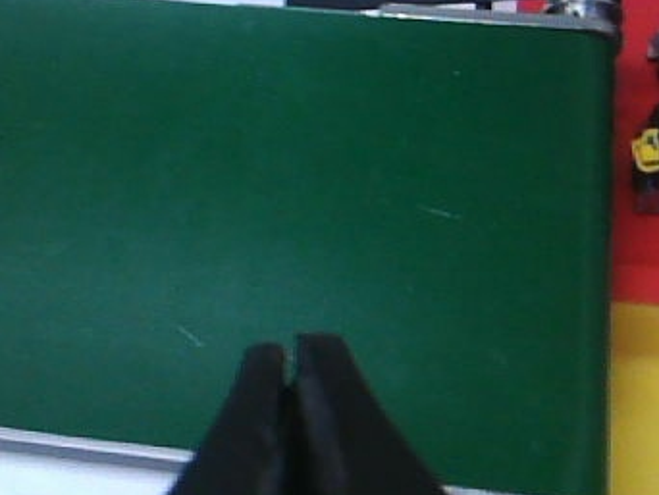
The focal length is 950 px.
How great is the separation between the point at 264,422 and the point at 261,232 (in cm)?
19.8

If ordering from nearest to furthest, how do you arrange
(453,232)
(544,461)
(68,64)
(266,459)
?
1. (266,459)
2. (544,461)
3. (453,232)
4. (68,64)

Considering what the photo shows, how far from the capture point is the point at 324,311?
280mm

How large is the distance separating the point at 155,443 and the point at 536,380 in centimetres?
10.8

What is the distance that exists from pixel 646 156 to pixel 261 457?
26.6 cm

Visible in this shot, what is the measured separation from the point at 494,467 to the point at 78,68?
17.9 cm

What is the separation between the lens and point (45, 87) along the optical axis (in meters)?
0.307

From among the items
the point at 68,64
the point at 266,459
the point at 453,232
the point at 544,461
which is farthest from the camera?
the point at 68,64

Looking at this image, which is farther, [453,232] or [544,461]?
[453,232]

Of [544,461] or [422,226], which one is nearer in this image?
[544,461]

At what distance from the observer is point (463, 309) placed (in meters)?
0.279

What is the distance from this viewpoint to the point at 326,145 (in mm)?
297

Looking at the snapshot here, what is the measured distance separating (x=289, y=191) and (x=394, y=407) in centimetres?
7.2

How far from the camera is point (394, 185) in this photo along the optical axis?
0.292 meters

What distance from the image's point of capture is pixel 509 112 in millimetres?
298

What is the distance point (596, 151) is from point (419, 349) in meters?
0.083

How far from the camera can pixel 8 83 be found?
1.010ft

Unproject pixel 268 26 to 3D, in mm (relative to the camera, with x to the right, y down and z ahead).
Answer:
(-20, -74, 310)

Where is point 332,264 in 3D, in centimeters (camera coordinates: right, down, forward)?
(0.1, 0.5, 28.5)

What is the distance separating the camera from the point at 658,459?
32.9 cm

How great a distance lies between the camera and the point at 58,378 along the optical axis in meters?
0.277

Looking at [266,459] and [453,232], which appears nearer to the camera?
[266,459]

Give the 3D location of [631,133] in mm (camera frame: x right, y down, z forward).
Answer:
(115, -44, 366)
